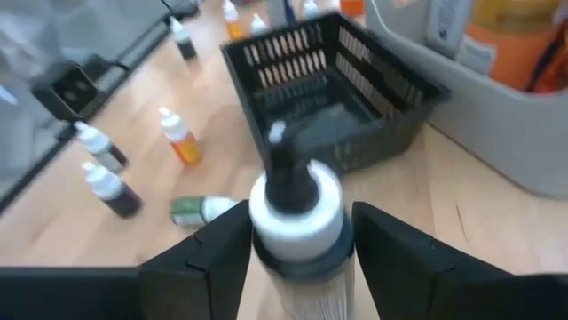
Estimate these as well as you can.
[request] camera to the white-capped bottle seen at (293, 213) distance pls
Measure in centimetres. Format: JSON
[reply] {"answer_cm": 7.4}
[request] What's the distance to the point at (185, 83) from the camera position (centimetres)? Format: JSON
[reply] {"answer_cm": 33.1}
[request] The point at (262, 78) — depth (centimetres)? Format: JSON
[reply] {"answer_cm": 28.1}
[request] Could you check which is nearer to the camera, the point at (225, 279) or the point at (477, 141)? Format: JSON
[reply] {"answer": "point at (225, 279)"}
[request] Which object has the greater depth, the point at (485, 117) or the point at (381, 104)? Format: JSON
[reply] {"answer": "point at (381, 104)"}
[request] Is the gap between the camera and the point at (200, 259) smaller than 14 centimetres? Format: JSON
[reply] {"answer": true}
